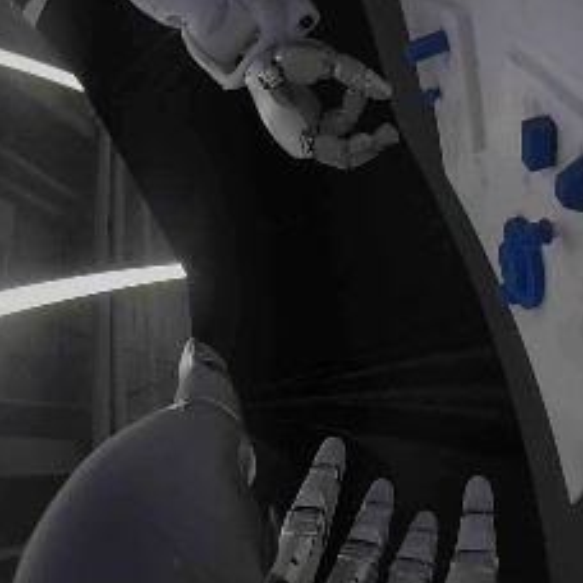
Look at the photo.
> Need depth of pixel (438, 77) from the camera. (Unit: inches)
Close to 12.6 inches.
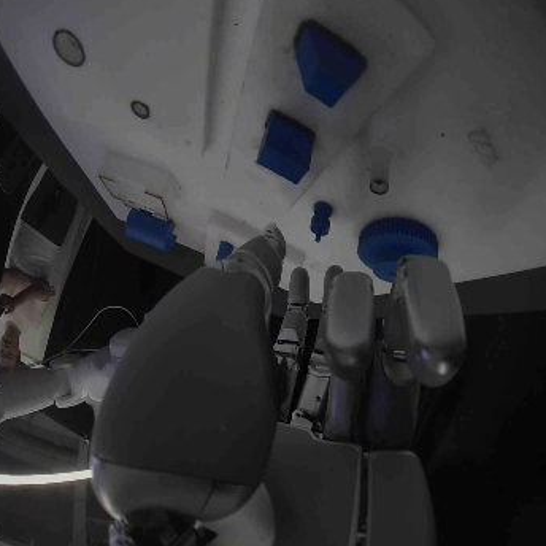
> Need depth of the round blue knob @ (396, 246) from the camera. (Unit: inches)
Close to 5.0 inches.
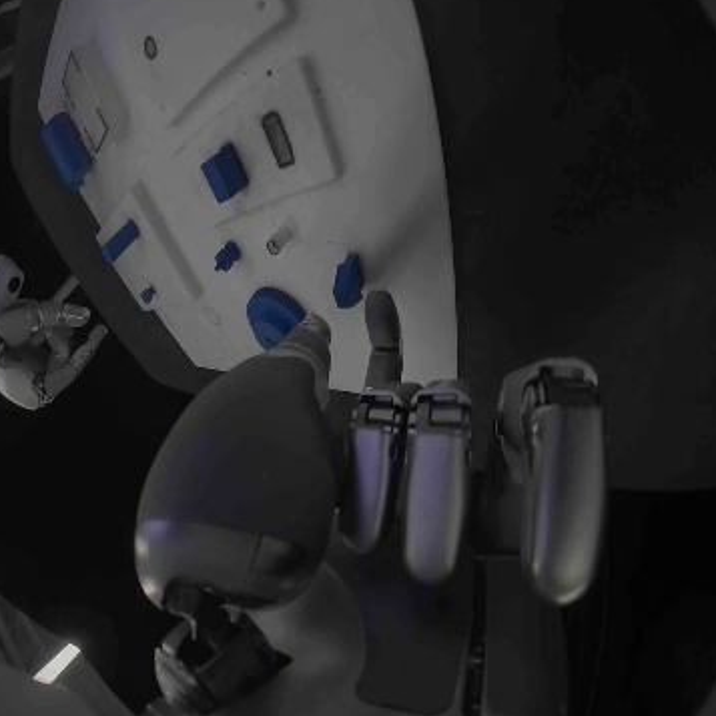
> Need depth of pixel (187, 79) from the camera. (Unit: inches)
Close to 3.9 inches.
